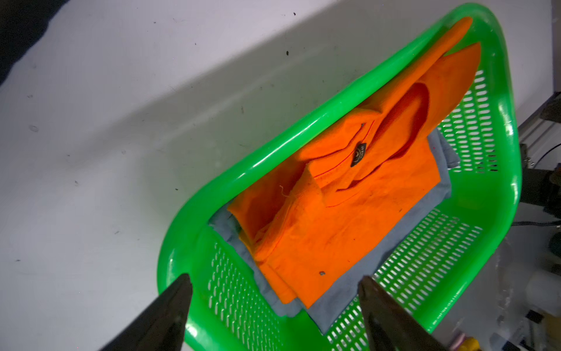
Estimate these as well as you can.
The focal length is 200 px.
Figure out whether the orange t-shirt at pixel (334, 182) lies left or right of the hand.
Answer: right
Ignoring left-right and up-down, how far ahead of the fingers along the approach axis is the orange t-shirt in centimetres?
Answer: 11.3 centimeters
